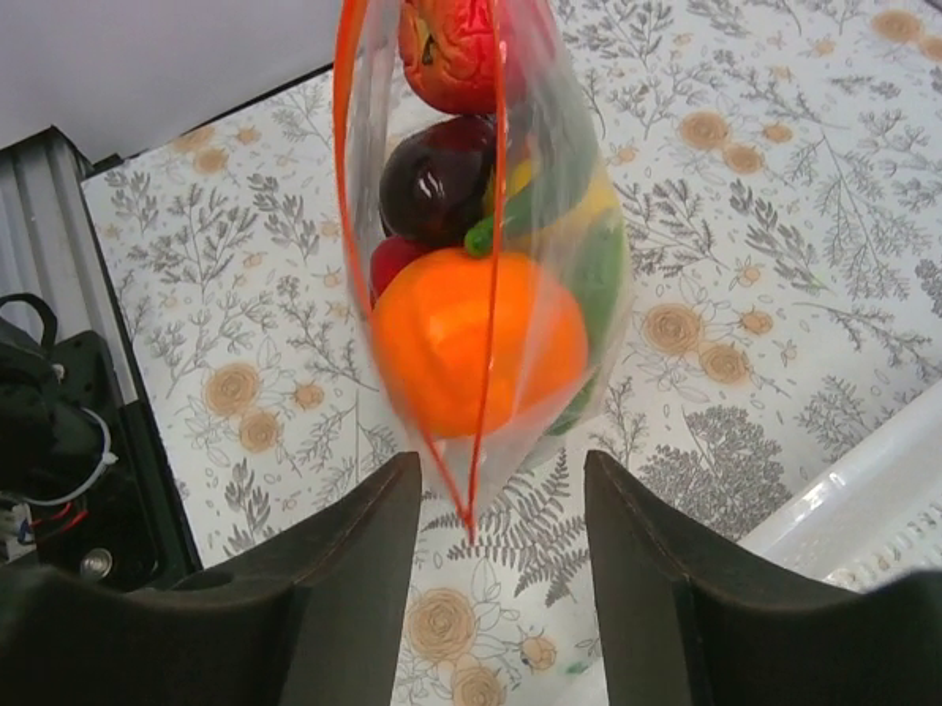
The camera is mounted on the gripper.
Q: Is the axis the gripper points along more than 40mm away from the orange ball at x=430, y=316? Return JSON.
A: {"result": false}
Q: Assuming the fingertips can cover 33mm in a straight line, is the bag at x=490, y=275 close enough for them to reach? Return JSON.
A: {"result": false}
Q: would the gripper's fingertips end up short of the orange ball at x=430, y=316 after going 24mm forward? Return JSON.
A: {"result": true}
